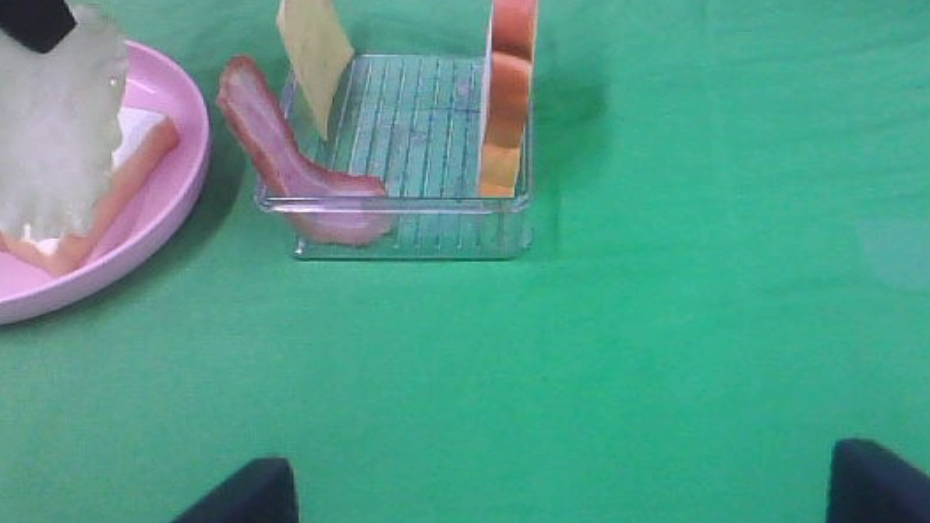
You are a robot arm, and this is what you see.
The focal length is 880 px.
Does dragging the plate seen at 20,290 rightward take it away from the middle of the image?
no
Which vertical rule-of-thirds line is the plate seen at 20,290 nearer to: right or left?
left
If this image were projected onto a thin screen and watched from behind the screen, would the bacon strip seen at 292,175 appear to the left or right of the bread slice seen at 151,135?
left
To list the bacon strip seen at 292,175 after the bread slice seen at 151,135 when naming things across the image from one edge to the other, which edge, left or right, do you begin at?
left
